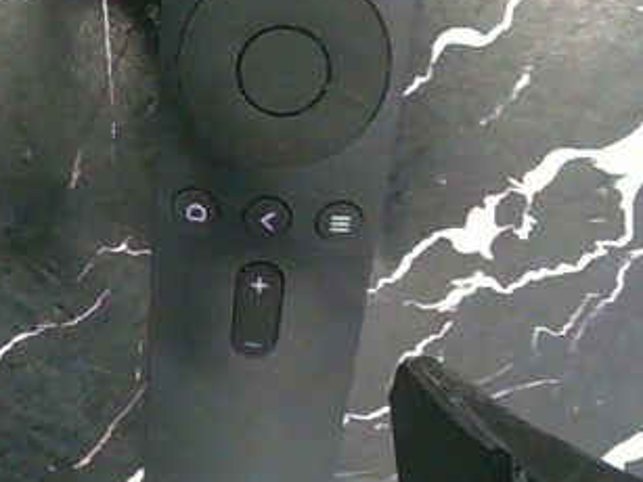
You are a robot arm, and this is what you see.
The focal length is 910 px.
Please report the distance between the lens and the spot at pixel (359, 120). (Unit: cm) Roughly is fine. Answer: Approximately 14 cm.
distance camera the spot at pixel (528, 84)
(Unit: cm) Roughly is fine. Answer: Approximately 16 cm.
What is the distance between the spot at pixel (528, 84) and the spot at pixel (327, 359), measured point to point in cm? Roughly is fine. Answer: Approximately 6 cm.
Depth reading at the spot at pixel (501, 154) in cm? Roughly is fine. Answer: Approximately 16 cm.
what depth is the spot at pixel (7, 49) at
(Unit: cm) Roughly is fine. Answer: Approximately 15 cm.
